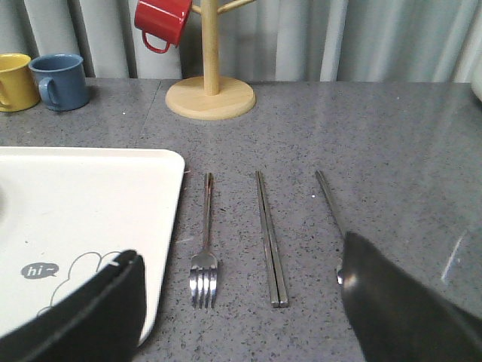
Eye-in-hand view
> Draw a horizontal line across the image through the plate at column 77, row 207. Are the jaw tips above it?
Nope.
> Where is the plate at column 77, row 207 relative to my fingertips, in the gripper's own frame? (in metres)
Left 0.178m; down 0.105m; forward 0.264m.
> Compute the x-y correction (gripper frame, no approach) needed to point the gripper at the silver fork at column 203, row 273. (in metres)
Left 0.035m; down 0.127m.
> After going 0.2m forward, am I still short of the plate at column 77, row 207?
Yep.
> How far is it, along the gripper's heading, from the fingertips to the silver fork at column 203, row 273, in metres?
0.177m.
